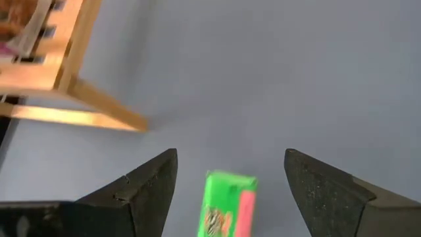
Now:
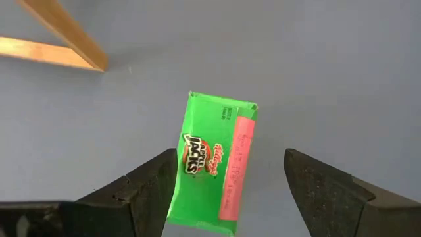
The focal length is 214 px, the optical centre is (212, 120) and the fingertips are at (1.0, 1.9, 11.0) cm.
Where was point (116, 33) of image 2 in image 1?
[150, 99]
